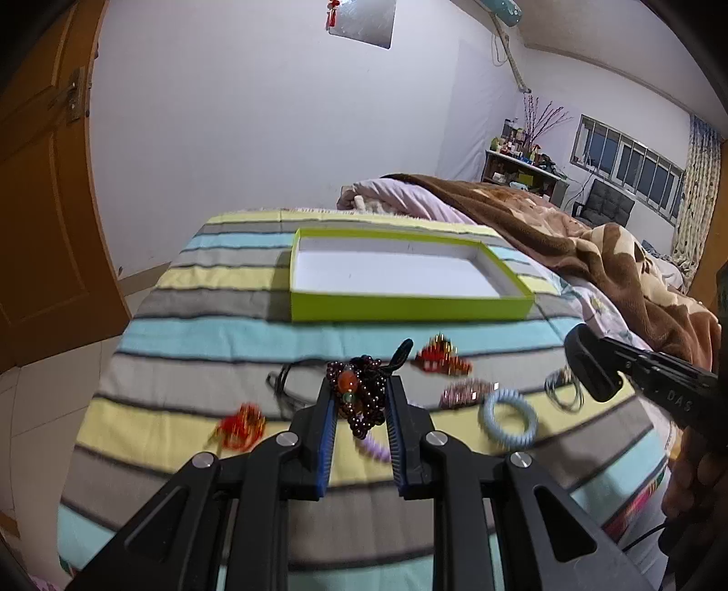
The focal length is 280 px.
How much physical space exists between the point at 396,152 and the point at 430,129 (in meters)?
0.350

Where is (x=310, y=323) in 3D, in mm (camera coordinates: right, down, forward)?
(-45, 10, 258)

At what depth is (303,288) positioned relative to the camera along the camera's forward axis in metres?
0.294

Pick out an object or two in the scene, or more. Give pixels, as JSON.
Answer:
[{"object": "dark beaded bracelet", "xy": [361, 396]}]

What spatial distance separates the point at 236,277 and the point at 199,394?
16.0 centimetres

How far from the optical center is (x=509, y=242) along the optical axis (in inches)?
26.03

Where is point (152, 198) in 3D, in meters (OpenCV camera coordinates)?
(-0.896, -0.494, 0.889)

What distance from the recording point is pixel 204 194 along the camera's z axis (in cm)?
103.9

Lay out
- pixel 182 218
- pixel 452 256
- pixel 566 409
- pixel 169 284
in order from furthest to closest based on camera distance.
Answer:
pixel 182 218 → pixel 452 256 → pixel 169 284 → pixel 566 409

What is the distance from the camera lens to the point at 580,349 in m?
0.144

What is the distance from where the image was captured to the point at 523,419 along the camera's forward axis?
194 mm

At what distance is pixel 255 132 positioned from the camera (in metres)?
1.004

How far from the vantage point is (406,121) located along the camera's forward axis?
1410 mm

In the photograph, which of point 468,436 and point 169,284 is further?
point 169,284

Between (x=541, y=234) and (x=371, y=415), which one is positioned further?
(x=541, y=234)

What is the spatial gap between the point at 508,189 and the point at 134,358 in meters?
1.488

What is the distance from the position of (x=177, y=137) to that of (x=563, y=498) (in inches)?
53.22

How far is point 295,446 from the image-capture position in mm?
72
